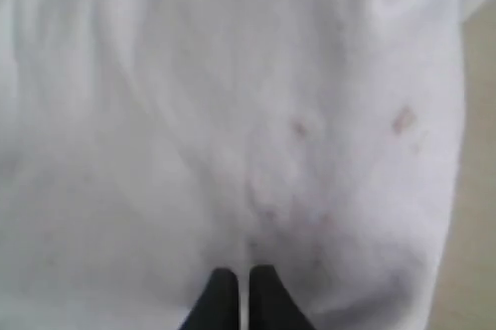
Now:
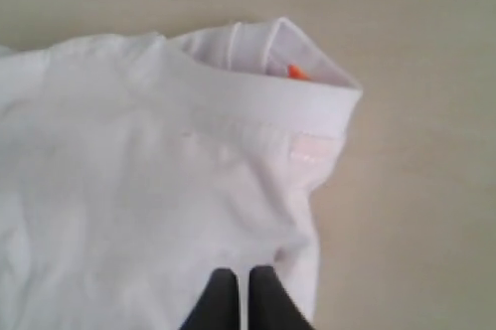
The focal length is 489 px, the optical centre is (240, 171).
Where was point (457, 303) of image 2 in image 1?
out of view
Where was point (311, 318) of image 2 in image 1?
[445, 230]
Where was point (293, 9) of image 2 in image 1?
out of view
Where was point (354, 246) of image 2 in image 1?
out of view
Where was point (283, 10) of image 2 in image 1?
out of view
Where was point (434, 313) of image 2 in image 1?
out of view
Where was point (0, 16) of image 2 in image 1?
out of view
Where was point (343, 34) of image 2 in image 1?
out of view
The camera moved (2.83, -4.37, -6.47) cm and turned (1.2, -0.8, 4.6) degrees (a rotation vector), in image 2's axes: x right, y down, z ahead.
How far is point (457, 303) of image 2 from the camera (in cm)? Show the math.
Same point in image 1: out of view, so can't triangulate
Depth by eye ~ 17.1 cm
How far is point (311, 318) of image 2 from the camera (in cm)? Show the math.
Same point in image 1: (445, 230)
Lens distortion: small
With the camera's turn undone = (445, 230) rotated by (-1.2, 0.8, -4.6) degrees = (458, 224)
Disparity in x = 458 - 311 = 147 px
Pixels from centre = 458 - 240 = 218 px
Depth = (focal length * move right - pixels from centre * move ahead) / disparity = (489 * 2.83 - 218 * (-6.47)) / 147 = (1383.87 - (-1410.46)) / 147 = 2794.33 / 147 = 19.0 cm
